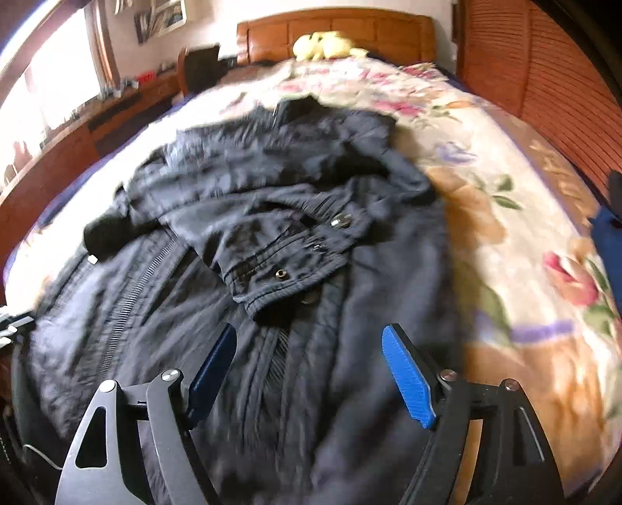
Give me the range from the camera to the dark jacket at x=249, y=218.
8.1 in.
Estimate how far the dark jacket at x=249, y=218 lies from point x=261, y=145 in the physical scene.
7.8 in.
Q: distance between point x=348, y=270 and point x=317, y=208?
2.8 in.
